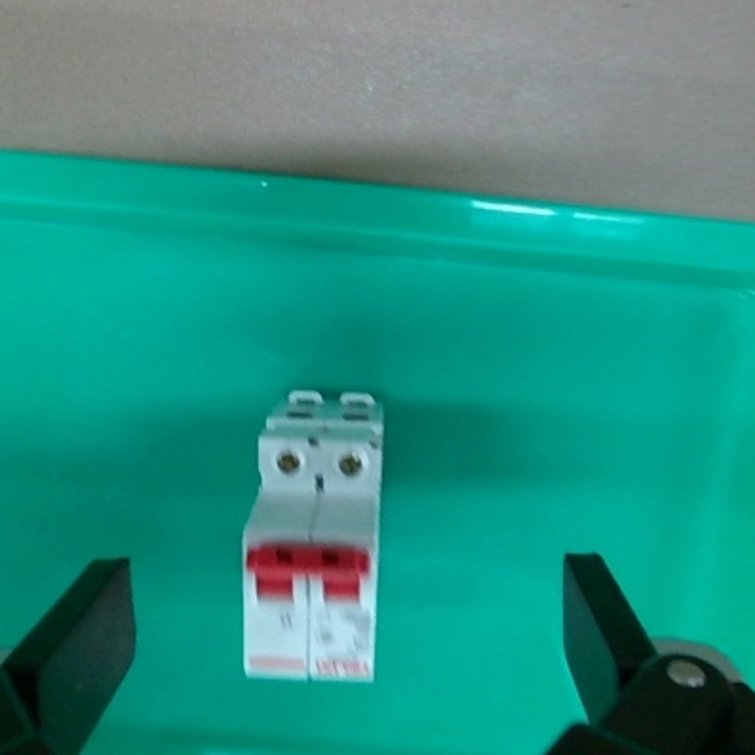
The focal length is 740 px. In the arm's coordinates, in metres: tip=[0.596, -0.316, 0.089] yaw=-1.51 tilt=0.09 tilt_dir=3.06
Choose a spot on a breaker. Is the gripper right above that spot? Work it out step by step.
Breaker: at (312, 522)
Where the gripper would land: (359, 475)
Gap right in the picture ≈ -0.012 m
Gap up in the picture ≈ -0.006 m
Picture right, in the arm's axes = (cos(yaw), sin(yaw)) = (cos(-1.51), sin(-1.51)) = (0.061, -0.998)
Picture up, in the arm's axes = (-sin(yaw), cos(yaw)) = (0.998, 0.061)
Move = gap right * picture right + gap up * picture up = -0.012 * (0.061, -0.998) + (-0.006) * (0.998, 0.061) = (-0.007, 0.012) m
New position = tip + move = (0.596, -0.316) + (-0.007, 0.012) = (0.589, -0.304) m
Distance to move = sqrt((-0.007)^2 + 0.012^2) = 0.014 m
Lined up (within 0.02 m)? 0.014 < 0.02, so yes
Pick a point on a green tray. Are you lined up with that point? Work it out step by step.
Green tray: at (42, 350)
Where the gripper would land: (359, 475)
Gap right in the picture ≈ -0.111 m
Gap up in the picture ≈ 0.026 m
Picture right, in the arm's axes = (cos(yaw), sin(yaw)) = (cos(-1.51), sin(-1.51)) = (0.061, -0.998)
Picture up, in the arm's axes = (-sin(yaw), cos(yaw)) = (0.998, 0.061)
Move = gap right * picture right + gap up * picture up = -0.111 * (0.061, -0.998) + 0.026 * (0.998, 0.061) = (0.019, 0.112) m
New position = tip + move = (0.596, -0.316) + (0.019, 0.112) = (0.615, -0.204) m
Distance to move = sqrt(0.019^2 + 0.112^2) = 0.114 m
Lined up (within 0.02 m)? 0.114 >= 0.02, so no
